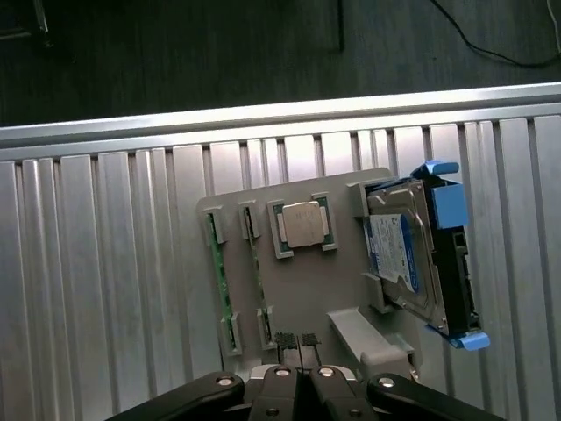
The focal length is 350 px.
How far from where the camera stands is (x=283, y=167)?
0.37 m

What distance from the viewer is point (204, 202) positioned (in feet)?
1.19

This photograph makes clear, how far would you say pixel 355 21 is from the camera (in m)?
1.25

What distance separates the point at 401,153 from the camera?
1.228 feet

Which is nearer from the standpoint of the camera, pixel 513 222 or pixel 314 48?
pixel 513 222

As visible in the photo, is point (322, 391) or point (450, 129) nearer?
point (322, 391)

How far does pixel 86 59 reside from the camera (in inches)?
47.33

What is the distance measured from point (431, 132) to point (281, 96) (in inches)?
36.42

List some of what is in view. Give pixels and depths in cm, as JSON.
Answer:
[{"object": "hard drive", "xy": [407, 253], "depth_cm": 25.7}, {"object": "ram", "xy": [258, 273], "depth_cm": 35.1}, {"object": "grey holder", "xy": [306, 293], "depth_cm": 36.0}, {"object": "CPU", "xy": [304, 224], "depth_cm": 34.8}]

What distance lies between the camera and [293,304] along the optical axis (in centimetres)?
35.9

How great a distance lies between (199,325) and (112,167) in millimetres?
190

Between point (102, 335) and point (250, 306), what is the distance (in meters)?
0.16

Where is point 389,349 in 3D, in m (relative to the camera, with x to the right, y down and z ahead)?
(0.074, 0.091, 0.232)

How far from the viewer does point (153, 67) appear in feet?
3.96

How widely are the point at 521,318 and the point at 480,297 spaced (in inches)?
2.07

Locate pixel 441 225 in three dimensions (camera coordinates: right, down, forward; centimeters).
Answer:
(9.9, 0.7, 21.1)

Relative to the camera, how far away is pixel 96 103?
1191 mm

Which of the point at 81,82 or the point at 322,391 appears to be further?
the point at 81,82
